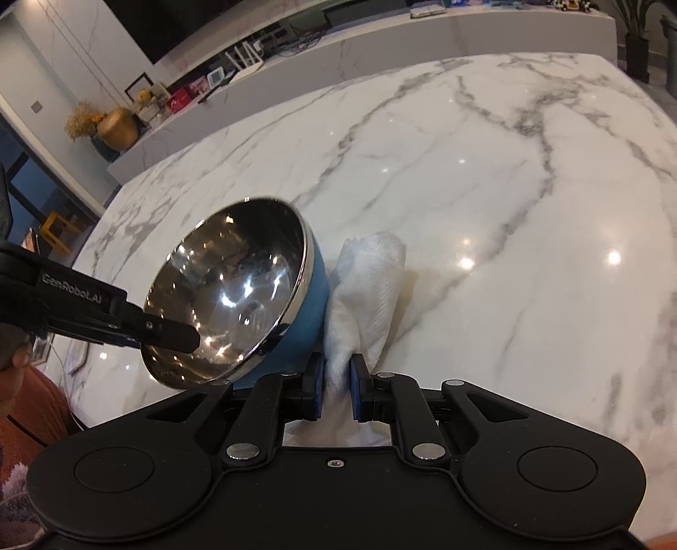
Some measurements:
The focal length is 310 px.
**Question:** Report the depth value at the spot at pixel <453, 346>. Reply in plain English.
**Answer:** Close to 6.7 inches.

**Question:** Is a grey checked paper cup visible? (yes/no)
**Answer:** no

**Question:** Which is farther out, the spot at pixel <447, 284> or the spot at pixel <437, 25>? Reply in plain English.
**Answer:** The spot at pixel <437, 25> lies farther out.

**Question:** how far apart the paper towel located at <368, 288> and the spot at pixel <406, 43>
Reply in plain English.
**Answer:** I get 53.4 inches.

